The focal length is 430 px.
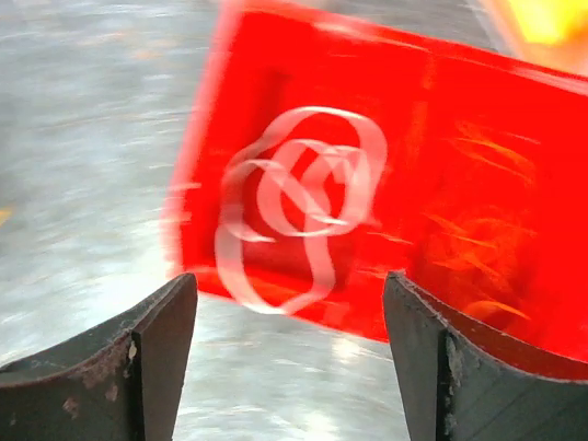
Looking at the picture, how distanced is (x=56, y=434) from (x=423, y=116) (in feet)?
0.757

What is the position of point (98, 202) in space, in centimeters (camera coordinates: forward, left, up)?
(31.5, 14.5, 1.3)

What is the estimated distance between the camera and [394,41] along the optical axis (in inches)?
9.52

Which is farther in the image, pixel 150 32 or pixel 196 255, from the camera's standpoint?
pixel 150 32

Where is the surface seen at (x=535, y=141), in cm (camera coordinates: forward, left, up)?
(29.4, -16.7, 5.4)

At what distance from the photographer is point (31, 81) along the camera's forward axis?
32.6 cm

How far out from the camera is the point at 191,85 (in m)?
0.324

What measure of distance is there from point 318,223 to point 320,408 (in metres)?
0.130

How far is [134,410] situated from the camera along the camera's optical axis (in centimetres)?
8.9

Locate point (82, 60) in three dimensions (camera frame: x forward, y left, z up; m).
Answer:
(0.327, 0.161, 0.122)

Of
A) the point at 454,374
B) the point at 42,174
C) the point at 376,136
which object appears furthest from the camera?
the point at 42,174

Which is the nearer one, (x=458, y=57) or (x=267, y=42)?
(x=458, y=57)

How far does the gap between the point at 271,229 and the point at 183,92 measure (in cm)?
12.4

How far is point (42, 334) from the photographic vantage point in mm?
306

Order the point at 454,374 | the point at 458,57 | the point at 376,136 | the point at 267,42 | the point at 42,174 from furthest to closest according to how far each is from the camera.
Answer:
the point at 42,174
the point at 376,136
the point at 267,42
the point at 458,57
the point at 454,374

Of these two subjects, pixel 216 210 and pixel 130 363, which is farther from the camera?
pixel 216 210

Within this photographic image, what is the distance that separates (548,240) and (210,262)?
21.9 centimetres

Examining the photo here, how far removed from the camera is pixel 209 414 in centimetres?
29.8

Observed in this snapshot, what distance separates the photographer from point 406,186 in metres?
0.250

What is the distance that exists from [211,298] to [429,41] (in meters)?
0.217

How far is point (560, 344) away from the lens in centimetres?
23.9

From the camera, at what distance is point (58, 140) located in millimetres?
321

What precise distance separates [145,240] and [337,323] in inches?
5.98
